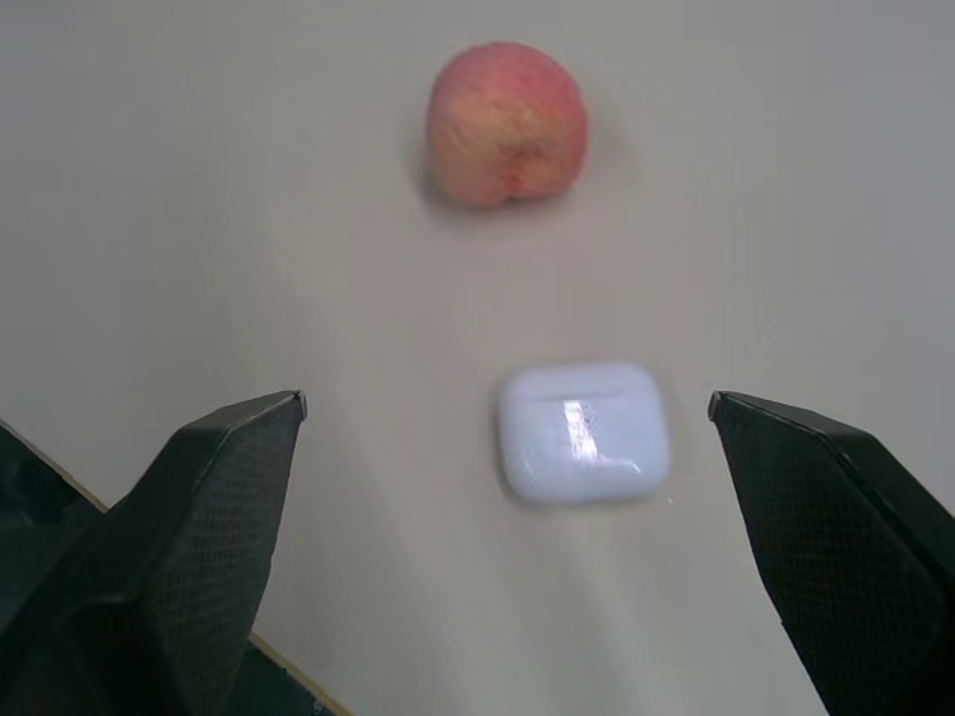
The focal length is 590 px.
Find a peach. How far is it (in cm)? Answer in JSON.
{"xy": [505, 112], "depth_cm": 20.3}
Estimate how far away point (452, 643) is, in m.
0.178
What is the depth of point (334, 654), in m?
0.177
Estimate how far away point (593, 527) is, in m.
0.191
